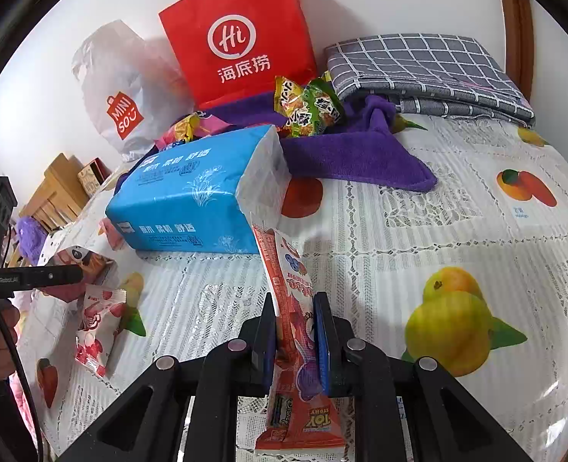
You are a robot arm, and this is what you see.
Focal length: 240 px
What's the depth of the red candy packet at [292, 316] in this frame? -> Roughly 9.5 centimeters.
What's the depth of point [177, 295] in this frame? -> Roughly 15.5 centimeters.
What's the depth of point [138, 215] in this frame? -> Roughly 16.2 centimeters.
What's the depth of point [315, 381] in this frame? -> Roughly 8.3 centimeters.
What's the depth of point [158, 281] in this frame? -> Roughly 16.8 centimeters.
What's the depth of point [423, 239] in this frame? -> Roughly 13.1 centimeters.
